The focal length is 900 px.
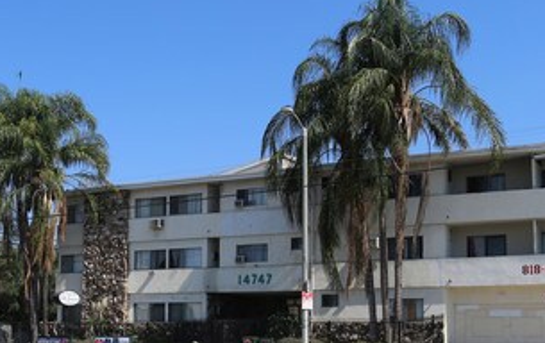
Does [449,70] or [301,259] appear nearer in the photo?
[449,70]

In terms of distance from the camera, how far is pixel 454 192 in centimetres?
4060

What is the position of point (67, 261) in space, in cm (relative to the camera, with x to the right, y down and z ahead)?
(-1135, 500, 5012)

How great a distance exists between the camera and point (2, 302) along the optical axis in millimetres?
64038

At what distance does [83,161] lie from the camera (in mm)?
45277

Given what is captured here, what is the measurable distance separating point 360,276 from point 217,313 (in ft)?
31.7

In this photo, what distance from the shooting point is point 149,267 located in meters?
46.8

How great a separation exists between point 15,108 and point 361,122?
19055 millimetres

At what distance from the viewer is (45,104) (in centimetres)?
4520

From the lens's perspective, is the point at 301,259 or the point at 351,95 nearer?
the point at 351,95

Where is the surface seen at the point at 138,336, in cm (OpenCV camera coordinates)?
(-656, 809, 4403)

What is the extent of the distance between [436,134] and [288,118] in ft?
19.8

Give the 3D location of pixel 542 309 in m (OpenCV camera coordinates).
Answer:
(11.45, 5.86, 37.65)

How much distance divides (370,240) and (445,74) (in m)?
8.20

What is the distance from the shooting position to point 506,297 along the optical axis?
126ft

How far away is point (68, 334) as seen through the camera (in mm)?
46593

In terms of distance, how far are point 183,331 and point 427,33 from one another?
17610mm

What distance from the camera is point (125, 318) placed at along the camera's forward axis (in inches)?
1846

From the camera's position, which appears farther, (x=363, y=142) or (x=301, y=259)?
(x=301, y=259)

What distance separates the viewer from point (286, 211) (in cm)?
3990

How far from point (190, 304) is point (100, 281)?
5.80 metres
